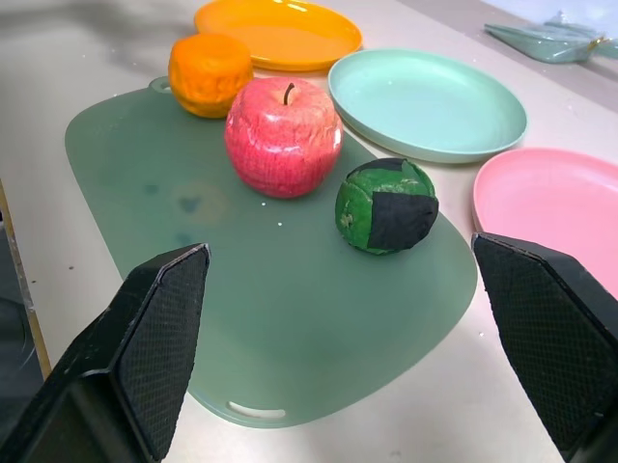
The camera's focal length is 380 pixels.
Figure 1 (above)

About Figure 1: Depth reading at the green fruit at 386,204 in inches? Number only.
8.4
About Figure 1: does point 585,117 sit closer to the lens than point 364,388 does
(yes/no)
no
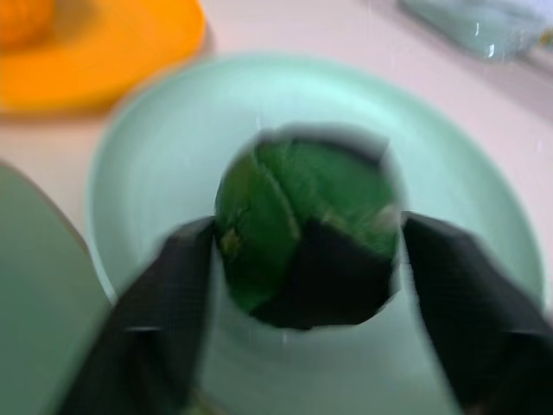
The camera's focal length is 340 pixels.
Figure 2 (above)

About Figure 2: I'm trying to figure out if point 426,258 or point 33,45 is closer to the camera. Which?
point 426,258
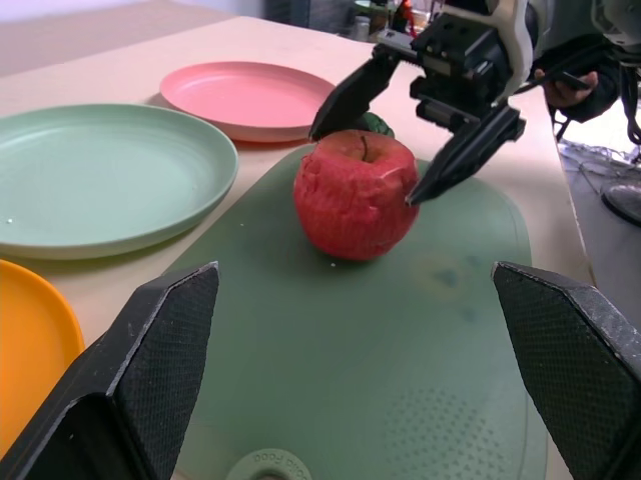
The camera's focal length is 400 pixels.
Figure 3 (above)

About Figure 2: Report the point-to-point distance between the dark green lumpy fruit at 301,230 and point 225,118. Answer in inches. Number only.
4.8
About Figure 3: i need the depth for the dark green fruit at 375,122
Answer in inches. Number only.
12.0
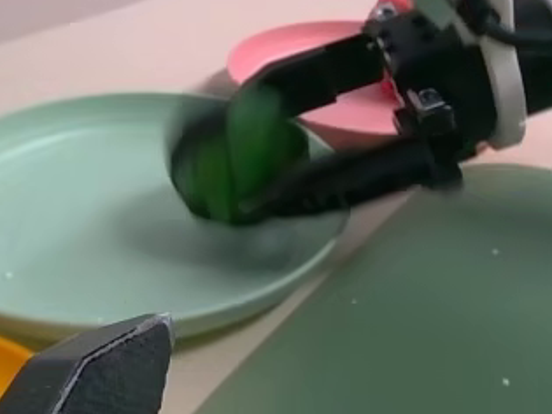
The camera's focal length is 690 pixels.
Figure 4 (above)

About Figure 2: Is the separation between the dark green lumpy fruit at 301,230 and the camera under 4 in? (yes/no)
yes
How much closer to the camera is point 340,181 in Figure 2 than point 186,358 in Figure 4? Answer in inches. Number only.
6.8
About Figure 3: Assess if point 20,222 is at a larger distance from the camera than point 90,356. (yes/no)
yes
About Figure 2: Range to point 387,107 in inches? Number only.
8.4
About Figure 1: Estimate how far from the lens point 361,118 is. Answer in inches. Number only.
14.3
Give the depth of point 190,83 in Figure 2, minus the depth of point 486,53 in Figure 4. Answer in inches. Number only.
-3.2
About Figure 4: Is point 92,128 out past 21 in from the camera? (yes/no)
no
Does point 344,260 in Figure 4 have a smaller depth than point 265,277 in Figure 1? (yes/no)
no
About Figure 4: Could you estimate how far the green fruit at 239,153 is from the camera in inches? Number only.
11.1
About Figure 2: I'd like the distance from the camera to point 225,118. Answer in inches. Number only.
7.3
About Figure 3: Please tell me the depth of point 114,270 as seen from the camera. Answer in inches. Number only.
9.0
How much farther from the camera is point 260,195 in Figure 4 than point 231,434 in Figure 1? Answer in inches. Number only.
4.6
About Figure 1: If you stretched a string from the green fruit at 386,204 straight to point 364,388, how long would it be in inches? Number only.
3.8
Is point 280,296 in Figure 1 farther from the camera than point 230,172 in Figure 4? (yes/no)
no
